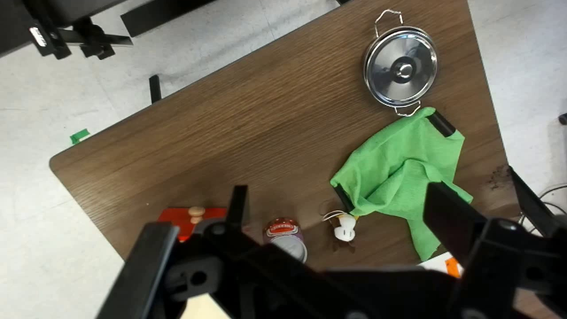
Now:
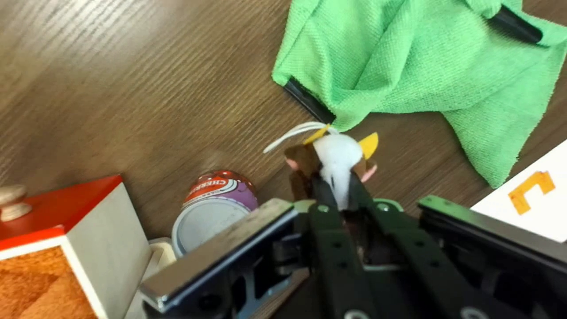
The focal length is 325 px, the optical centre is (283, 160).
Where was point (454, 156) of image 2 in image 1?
[406, 239]
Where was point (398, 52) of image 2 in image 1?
[392, 191]
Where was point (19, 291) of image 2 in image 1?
hidden
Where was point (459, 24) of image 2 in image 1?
[421, 184]
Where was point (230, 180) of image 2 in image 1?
[295, 226]
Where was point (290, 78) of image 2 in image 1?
[338, 184]
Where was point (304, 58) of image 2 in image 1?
[348, 178]
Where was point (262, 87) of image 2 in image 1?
[322, 184]
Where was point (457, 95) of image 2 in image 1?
[413, 214]
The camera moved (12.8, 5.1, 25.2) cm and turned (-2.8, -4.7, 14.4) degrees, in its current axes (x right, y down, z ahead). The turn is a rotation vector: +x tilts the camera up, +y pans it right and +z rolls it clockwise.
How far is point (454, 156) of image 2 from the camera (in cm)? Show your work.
Match in image 1: (406, 239)
Lens distortion: small
With the camera's turn undone = (406, 239) rotated by (2.8, 4.7, -14.4) degrees = (451, 188)
Disparity in y = 188 - 156 = 32 px
Pixels from centre = 188 - 160 = 28 px
Depth = (focal length * move down - pixels from centre * move ahead) / disparity = (325 * 5.1 - 28 * 25.2) / 32 = (1657.5 - 705.6) / 32 = 951.9 / 32 = 29.7 cm
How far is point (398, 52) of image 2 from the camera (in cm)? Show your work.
Match in image 1: (392, 191)
Lens distortion: small
With the camera's turn undone = (392, 191) rotated by (2.8, 4.7, -14.4) degrees = (425, 144)
Disparity in y = 144 - 52 = 92 px
Pixels from centre = 144 - 160 = -16 px
Depth = (focal length * move down - pixels from centre * move ahead) / disparity = (325 * 5.1 - (-16) * 25.2) / 92 = (1657.5 - (-403.2)) / 92 = 2060.7 / 92 = 22.4 cm
